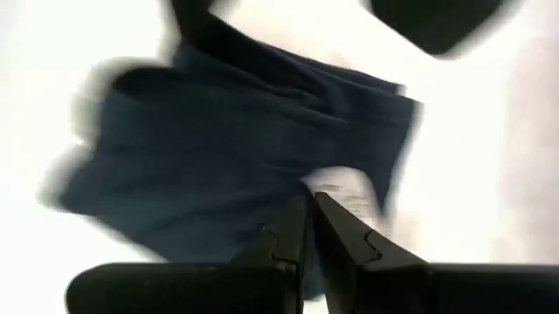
| end-effector offset to the navy cloth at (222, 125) | 0.057 metres left, 0.000 metres up, 0.127 metres forward |
